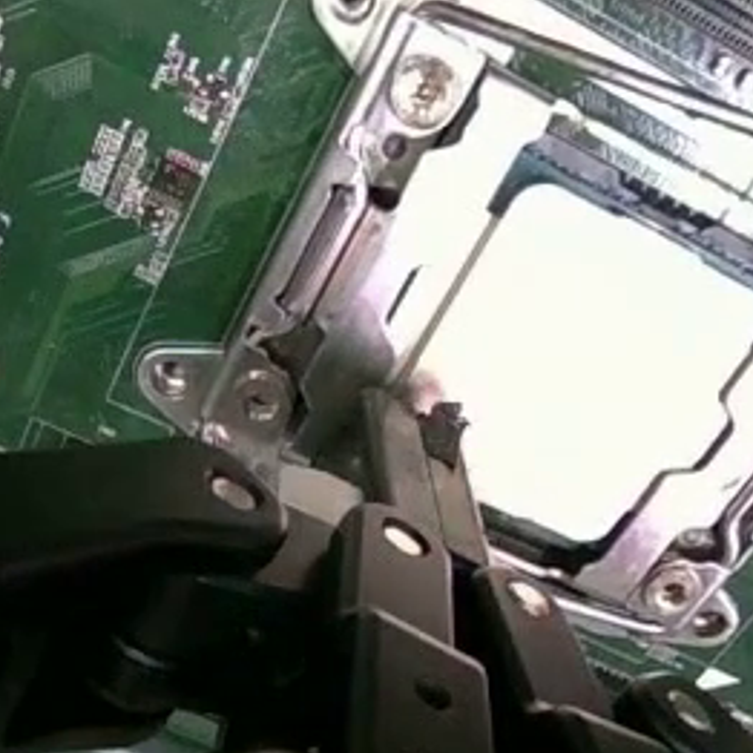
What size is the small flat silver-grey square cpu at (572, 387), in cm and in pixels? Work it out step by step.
True size ≈ 4.3 cm
Edge pixels: (508, 512), (653, 234)
Apparent size = sqrt((653 - 508)^2 + (512 - 234)^2) = 314 px
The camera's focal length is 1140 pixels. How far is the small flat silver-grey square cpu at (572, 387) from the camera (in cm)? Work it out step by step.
Distance = focal length * true size / apparent size = 1140 * 4.3 / 314 = 15.6 cm
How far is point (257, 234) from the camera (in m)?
0.15
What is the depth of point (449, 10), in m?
0.13
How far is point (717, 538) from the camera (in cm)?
16.9
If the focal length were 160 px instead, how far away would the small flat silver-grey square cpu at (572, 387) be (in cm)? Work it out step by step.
Distance = focal length * true size / apparent size = 160 * 4.3 / 314 = 2.2 cm
